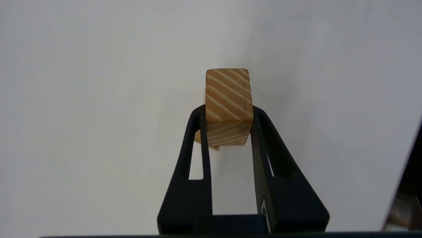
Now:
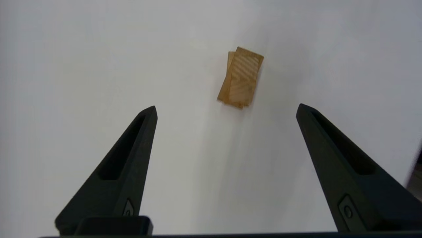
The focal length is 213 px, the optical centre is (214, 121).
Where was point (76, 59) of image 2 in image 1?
[47, 94]
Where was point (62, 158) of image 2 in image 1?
[31, 197]
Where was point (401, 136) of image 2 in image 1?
[381, 175]
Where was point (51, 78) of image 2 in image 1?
[19, 113]
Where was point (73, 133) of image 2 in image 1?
[43, 171]
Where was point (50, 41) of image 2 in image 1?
[19, 75]
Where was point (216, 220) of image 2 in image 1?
out of view
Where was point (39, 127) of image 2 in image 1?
[5, 164]
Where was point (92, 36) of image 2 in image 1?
[64, 71]
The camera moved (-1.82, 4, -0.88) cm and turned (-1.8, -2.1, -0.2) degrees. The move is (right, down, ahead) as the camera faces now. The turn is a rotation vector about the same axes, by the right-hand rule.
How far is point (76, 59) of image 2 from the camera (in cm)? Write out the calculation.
In image 1: (47, 94)
Lens distortion: small
Corrected for the turn = (47, 94) rotated by (1.8, 2.1, 0.2) degrees = (59, 87)
Parallax in y = 87 - 59 = 28 px
Pixels from centre = 87 - 121 = -34 px
Depth = (focal length * move down - pixels from centre * move ahead) / parallax = (213 * 4 - (-34) * (-0.88)) / 28 = (852 - 29.92) / 28 = 822.08 / 28 = 29.4 cm
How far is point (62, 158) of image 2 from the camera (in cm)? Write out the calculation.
In image 1: (31, 197)
Lens distortion: small
Corrected for the turn = (31, 197) rotated by (1.8, 2.1, 0.2) degrees = (46, 187)
Parallax in y = 187 - 158 = 29 px
Pixels from centre = 187 - 121 = 66 px
Depth = (focal length * move down - pixels from centre * move ahead) / parallax = (213 * 4 - 66 * (-0.88)) / 29 = (852 - (-58.08)) / 29 = 910.08 / 29 = 31.4 cm
